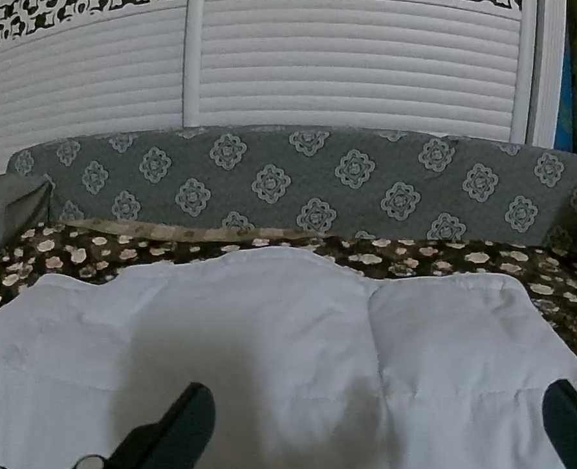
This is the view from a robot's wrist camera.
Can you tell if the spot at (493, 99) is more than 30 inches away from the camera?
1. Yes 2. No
1. Yes
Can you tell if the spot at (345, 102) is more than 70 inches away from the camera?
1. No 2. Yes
1. No
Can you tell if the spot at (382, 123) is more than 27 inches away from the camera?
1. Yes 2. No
1. Yes
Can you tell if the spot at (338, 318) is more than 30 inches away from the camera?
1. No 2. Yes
1. No
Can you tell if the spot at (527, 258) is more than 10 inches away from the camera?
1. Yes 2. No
1. Yes
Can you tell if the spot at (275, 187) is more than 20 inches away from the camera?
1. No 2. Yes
2. Yes
